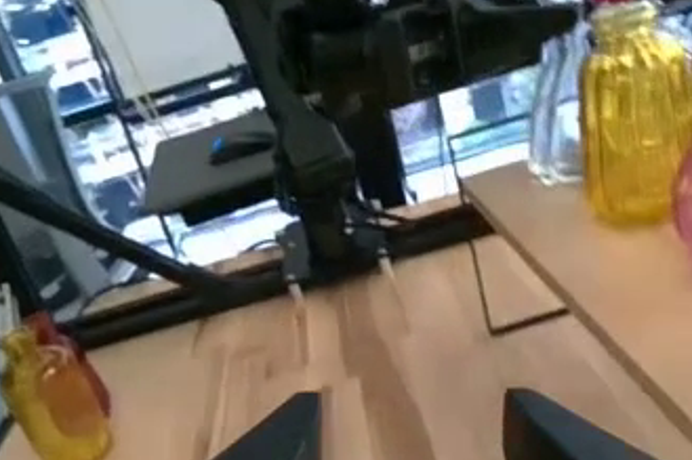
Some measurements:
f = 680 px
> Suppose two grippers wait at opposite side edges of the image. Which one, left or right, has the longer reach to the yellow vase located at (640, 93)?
left
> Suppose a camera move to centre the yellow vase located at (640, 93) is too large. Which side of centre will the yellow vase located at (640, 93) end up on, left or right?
left
